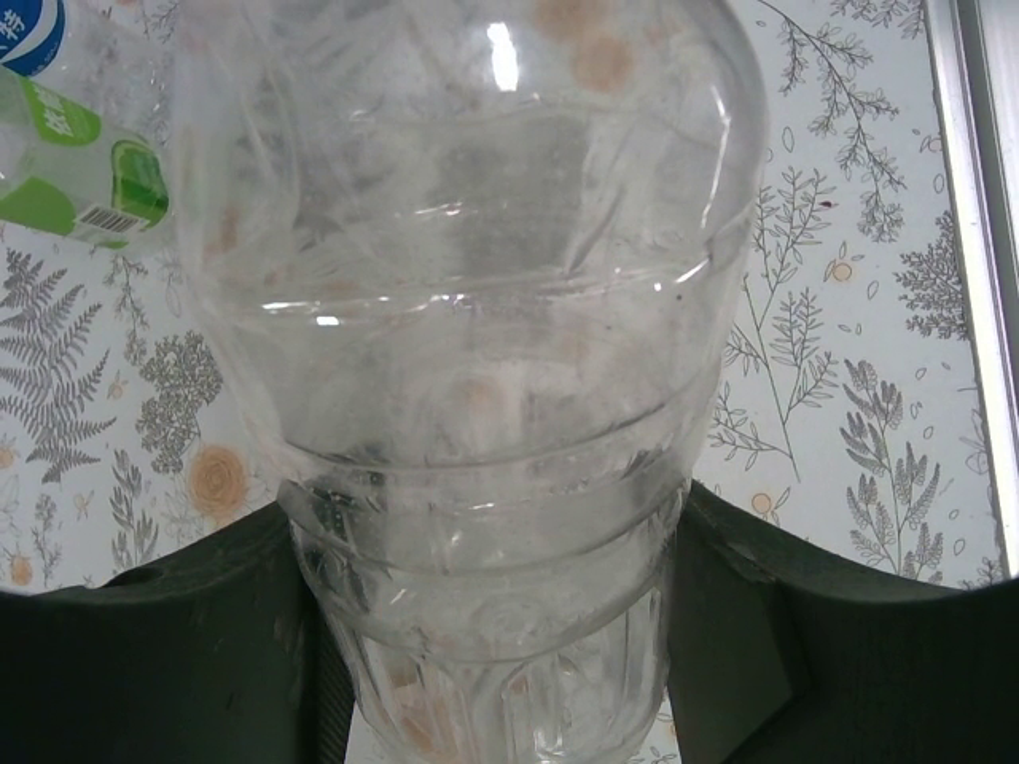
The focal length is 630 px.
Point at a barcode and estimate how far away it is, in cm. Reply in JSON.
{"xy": [104, 218], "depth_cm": 31.9}
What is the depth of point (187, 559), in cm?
8.3
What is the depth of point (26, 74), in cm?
30.7
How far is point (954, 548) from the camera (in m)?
0.255
